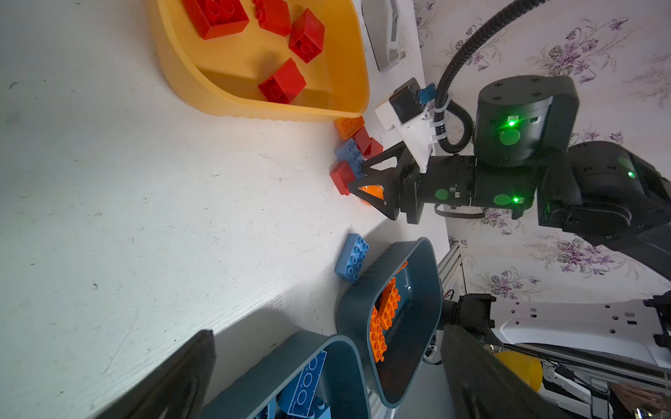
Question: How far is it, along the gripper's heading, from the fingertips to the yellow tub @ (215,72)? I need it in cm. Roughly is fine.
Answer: roughly 21 cm

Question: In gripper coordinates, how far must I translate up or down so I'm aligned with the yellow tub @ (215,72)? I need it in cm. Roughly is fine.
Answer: up by 10 cm

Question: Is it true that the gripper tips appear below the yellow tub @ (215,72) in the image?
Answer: yes

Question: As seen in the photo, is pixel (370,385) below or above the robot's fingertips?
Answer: below

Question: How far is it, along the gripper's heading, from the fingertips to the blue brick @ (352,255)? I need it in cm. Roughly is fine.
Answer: roughly 22 cm

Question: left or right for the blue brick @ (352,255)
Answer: right

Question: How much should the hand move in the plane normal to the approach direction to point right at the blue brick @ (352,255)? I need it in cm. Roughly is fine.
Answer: right by 3 cm; down by 13 cm

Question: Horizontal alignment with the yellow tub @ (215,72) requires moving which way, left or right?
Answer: left

